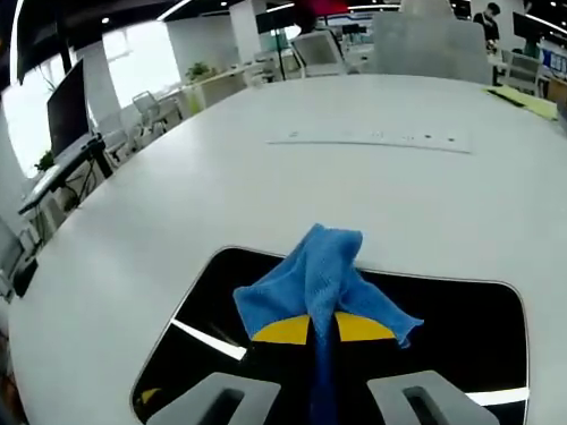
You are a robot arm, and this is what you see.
How far is the spot at pixel x=176, y=279 located from the blue cleaning cloth at x=318, y=280? In millimeters, please.
131mm
How far is the spot at pixel x=199, y=141 to the spot at pixel x=180, y=92? In millimeters, please.
4053mm
What's the length of the vector from the spot at pixel x=339, y=234 to the spot at pixel x=349, y=98? In millimeters, please.
461mm
distance from camera to the spot at pixel x=180, y=92? In millimeters, please.
3589mm
the blue cleaning cloth at x=318, y=280 vs the spot at pixel x=468, y=212, which is further away
the spot at pixel x=468, y=212
Give the depth of the spot at pixel x=349, y=98 relative to the camera. In millimeters, please.
487mm
Tell me the distance between the camera and the spot at pixel x=199, y=141. In millimeters, please.
472mm
